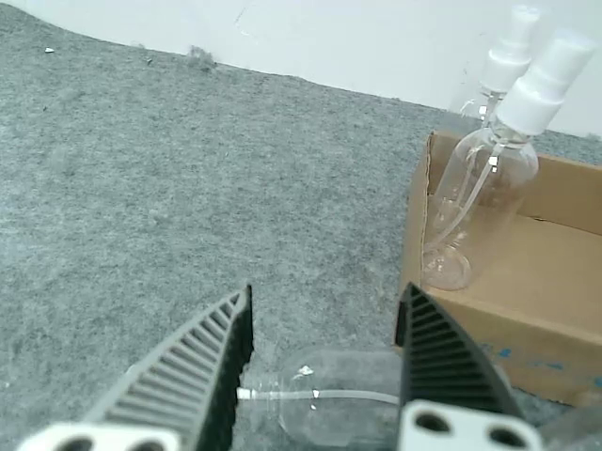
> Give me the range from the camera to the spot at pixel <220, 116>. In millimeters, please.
It's about 390 millimeters away.
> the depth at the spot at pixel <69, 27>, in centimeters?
The depth is 47.9 centimeters.
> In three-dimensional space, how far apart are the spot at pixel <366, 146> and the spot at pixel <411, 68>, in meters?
They're about 0.113 meters apart.
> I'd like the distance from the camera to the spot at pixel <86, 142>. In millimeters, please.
Close to 341 millimeters.
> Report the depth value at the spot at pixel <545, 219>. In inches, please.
It's about 12.7 inches away.
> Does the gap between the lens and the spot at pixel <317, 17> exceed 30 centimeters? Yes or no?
Yes
